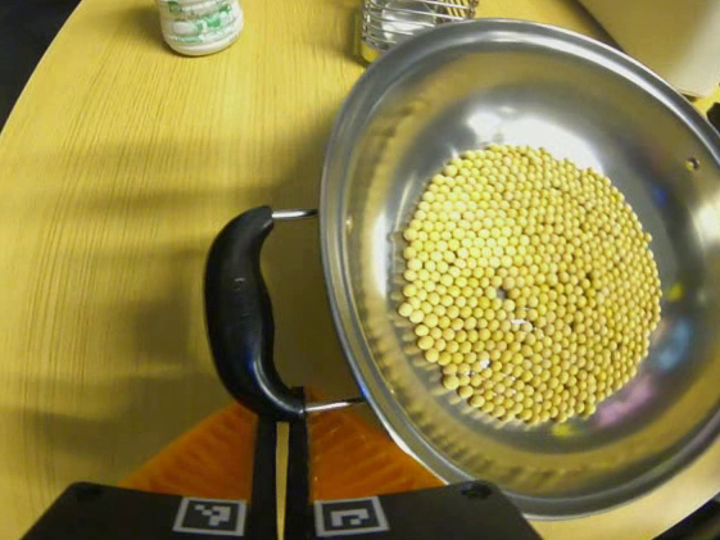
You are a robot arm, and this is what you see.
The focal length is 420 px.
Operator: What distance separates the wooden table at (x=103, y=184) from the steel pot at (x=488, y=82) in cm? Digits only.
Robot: 23.3
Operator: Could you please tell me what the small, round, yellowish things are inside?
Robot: A shiny metal pan
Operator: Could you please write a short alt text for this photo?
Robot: A gripper with orange fingers is at the black handle of a metal pan holding small round yellow beans.
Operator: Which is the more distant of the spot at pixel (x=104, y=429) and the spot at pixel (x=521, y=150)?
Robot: spot at pixel (x=521, y=150)
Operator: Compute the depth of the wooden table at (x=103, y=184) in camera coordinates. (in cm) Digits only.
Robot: 20.0
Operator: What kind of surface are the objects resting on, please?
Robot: A light wood-grain table
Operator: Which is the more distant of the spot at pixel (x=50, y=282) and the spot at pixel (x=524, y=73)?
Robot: spot at pixel (x=524, y=73)
